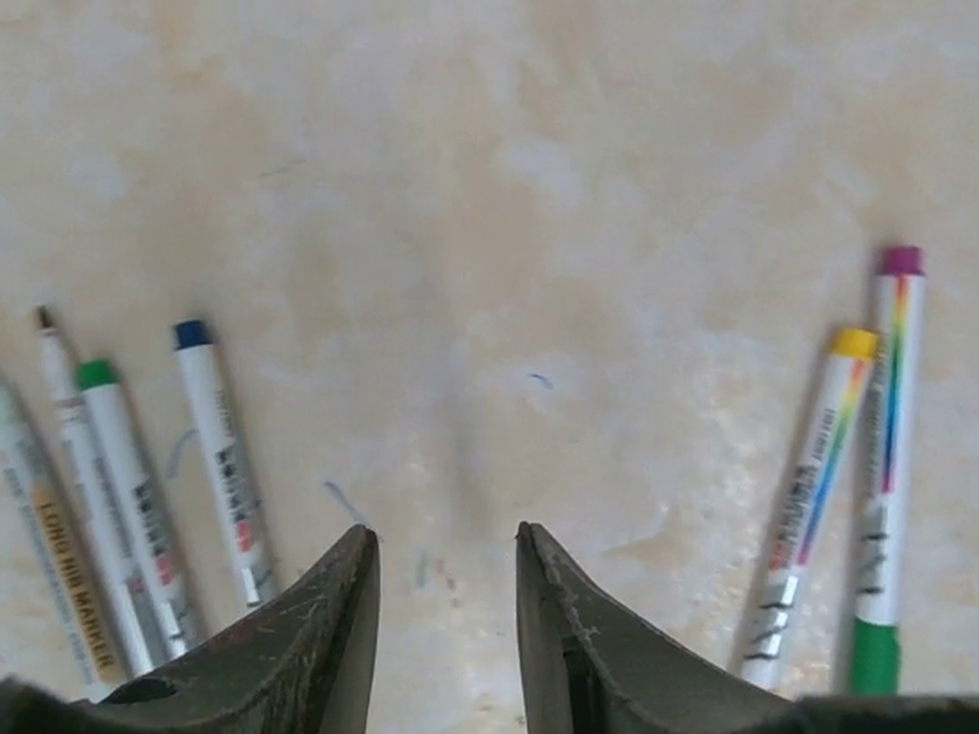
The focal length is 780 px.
Quick sanity check: is the purple cap seen at 901,258 closer than 0.06 m to the end effector tips?
(A) Yes
(B) No
B
Quick sanity check: is the white plastic marker pen seen at 849,361 closer than 0.066 m to the end effector tips?
(A) No
(B) Yes
A
